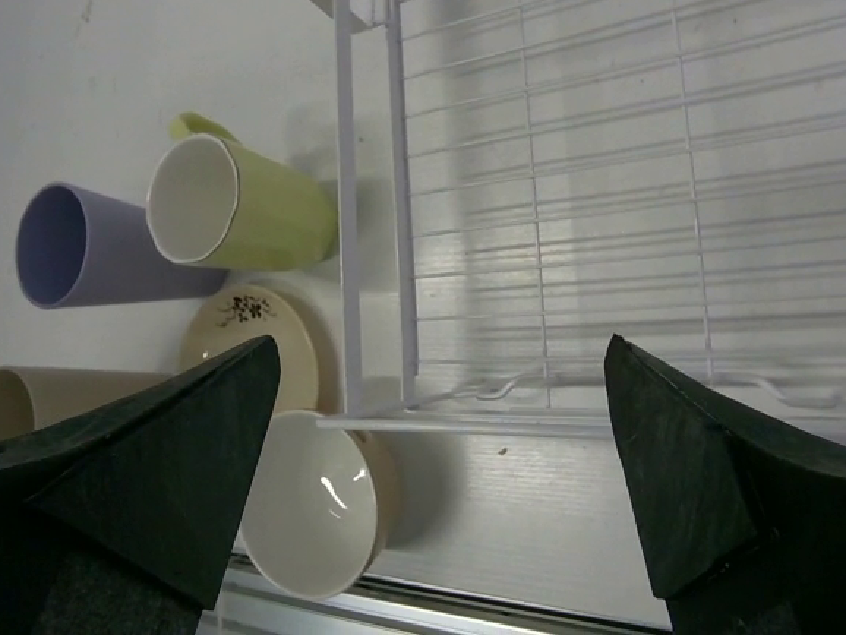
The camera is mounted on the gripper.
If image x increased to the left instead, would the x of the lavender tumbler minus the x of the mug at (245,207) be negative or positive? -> positive
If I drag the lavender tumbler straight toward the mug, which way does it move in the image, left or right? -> right
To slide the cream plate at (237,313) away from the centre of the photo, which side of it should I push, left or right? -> right
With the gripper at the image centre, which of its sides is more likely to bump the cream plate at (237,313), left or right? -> left
